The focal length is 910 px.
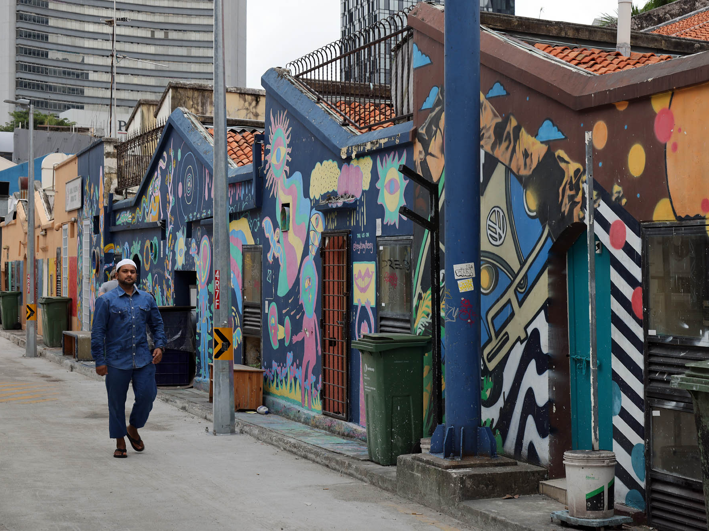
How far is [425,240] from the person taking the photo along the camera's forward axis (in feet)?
29.6

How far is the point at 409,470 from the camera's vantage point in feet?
24.5

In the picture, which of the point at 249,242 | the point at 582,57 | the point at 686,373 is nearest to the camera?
the point at 686,373

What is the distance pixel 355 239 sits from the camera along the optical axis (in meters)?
10.5

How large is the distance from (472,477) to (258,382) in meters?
6.11

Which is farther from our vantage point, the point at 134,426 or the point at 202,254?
the point at 202,254

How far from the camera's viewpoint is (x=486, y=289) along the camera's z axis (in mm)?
8171

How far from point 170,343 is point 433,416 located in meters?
7.89

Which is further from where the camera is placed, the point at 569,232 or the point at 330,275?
the point at 330,275

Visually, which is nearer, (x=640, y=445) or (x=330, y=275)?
(x=640, y=445)

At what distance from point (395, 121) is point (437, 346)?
345cm

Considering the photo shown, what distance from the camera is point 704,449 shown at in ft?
15.8

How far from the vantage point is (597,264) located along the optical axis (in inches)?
269

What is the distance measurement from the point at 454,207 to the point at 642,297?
1.79 meters

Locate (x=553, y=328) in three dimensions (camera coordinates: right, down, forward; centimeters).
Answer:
(161, 51, 732)

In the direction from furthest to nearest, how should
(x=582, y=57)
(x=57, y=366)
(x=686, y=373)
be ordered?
(x=57, y=366), (x=582, y=57), (x=686, y=373)

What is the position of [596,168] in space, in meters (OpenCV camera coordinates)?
(1.81, -0.73, 6.78)

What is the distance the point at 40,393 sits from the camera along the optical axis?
48.8 ft

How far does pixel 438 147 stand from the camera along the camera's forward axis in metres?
8.86

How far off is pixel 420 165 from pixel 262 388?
16.2 ft

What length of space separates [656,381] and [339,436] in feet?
16.1

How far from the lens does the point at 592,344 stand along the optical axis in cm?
599

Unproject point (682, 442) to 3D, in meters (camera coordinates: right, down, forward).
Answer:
(2.17, 1.18, 6.01)
